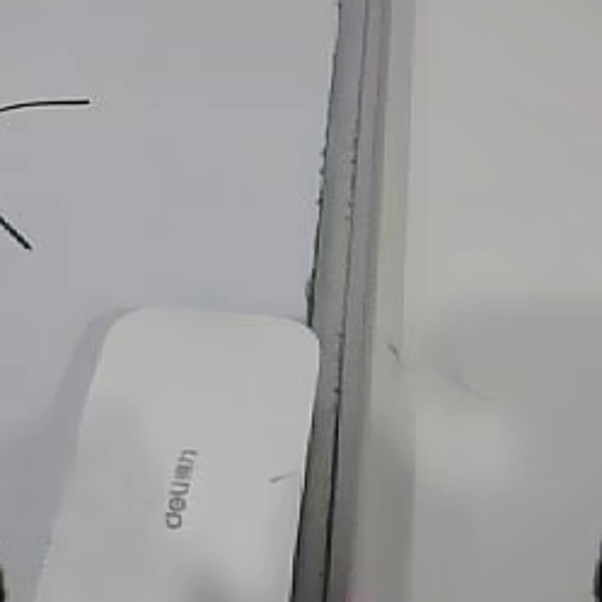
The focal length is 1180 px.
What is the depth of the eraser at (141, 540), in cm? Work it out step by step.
True size ≈ 6.0 cm
Edges: (53, 528), (293, 561)
Size in pixels = √((293 − 53)² + (561 − 528)²) = 242 px
Distance from the camera = focal length × true size / size in pixels = 1180 × 6.0 / 242 = 29.3 cm
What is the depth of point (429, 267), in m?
0.40
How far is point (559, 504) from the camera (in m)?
0.34
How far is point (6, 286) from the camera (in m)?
0.38
